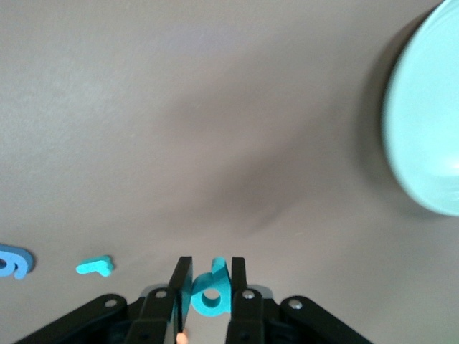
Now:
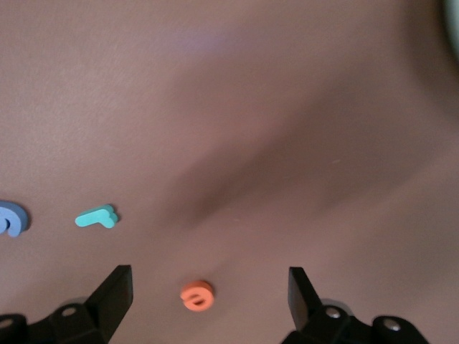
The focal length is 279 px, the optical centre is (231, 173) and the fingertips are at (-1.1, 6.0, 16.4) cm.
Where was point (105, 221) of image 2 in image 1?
[102, 270]
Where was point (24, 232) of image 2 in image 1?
[28, 276]
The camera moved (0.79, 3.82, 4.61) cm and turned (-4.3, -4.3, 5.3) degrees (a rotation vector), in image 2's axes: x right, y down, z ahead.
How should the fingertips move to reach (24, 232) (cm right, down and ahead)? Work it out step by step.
Same point in image 1: (28, 276)
Lens distortion: small
With the camera's turn undone = (28, 276) rotated by (4.3, 4.3, -5.3) degrees = (72, 264)
Shift in x = 72 - 24 = 48 px
Pixels from centre = 72 - 231 = -159 px
Depth = (focal length * move right - pixels from centre * move ahead) / shift = (279 * 0.79 - (-159) * 4.61) / 48 = (220.41 - (-732.99)) / 48 = 953.4 / 48 = 19.9 cm
Right of the camera: about -15.0 cm
Down from the camera: about 4.3 cm
From the fingertips = (right, down, depth) - fingertips = (-15.0, 4.3, 19.9) - (-1.1, 6.0, 16.4) = (-13.9, -1.7, 3.5) cm
Between the fingers? no
